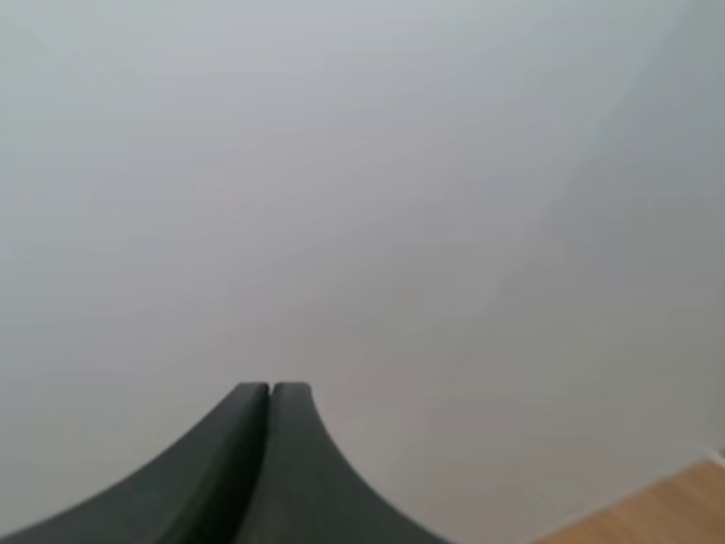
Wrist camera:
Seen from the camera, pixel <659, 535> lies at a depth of 62.7 cm.
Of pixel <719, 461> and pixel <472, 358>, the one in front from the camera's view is pixel <472, 358>.
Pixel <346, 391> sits 57.3 cm from the camera.
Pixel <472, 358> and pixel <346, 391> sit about 13.0 cm from each other.
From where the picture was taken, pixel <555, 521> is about 67.4 cm away.
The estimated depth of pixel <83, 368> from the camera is 50.0 cm.
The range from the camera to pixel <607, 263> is 61.2 cm.
